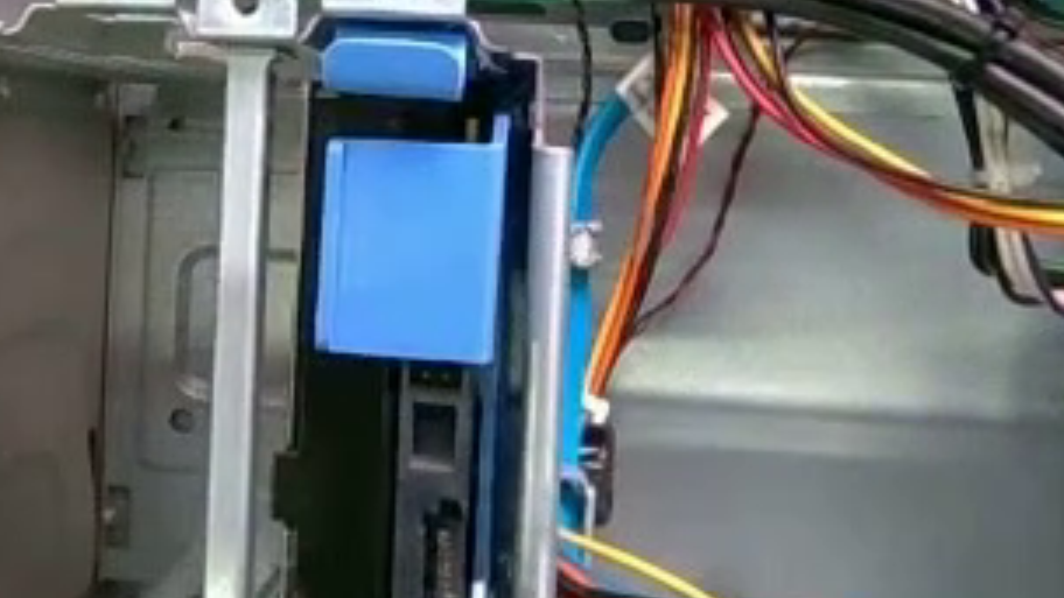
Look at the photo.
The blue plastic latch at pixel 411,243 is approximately 2.1 cm in width.
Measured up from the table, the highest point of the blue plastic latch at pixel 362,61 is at 14.9 cm.
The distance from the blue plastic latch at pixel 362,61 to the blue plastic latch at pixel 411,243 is 2.3 cm.
